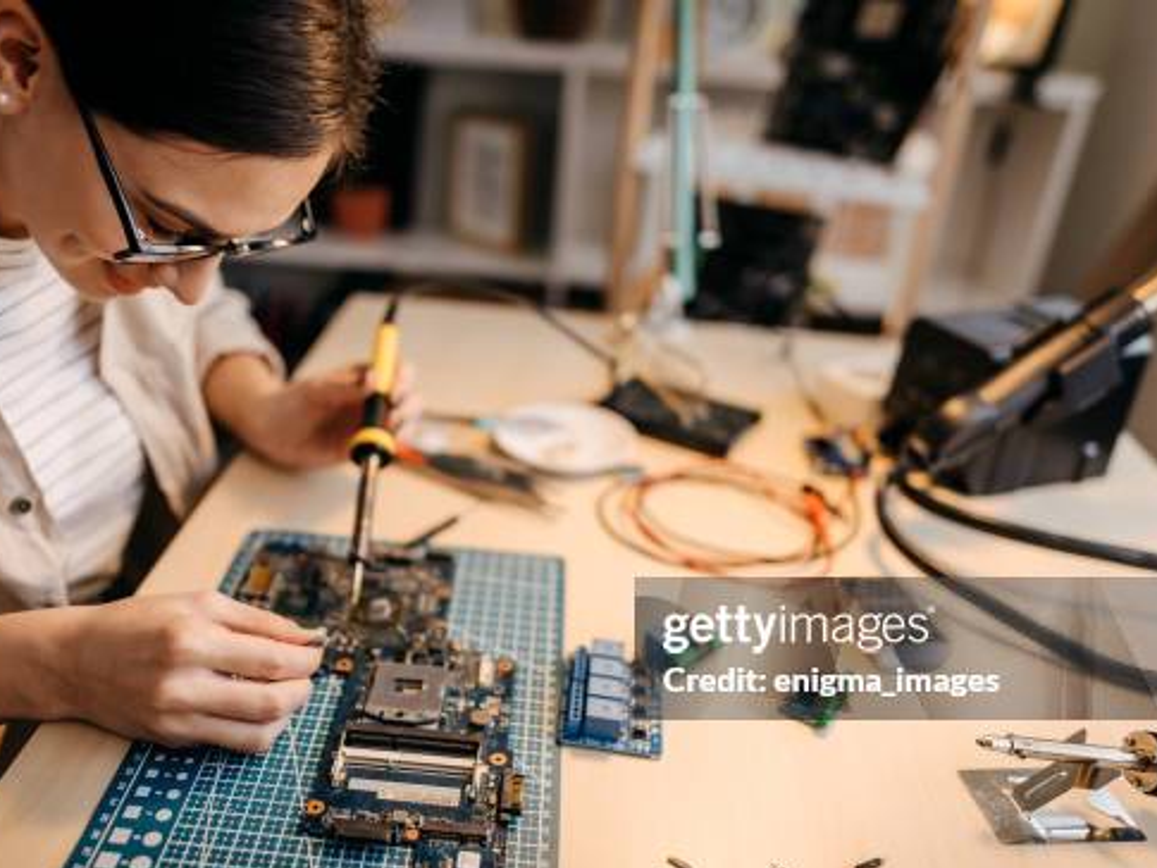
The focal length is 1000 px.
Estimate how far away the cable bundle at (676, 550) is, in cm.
104.4
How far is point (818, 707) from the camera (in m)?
0.78
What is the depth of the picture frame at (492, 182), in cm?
223.2
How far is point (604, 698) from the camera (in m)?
0.76
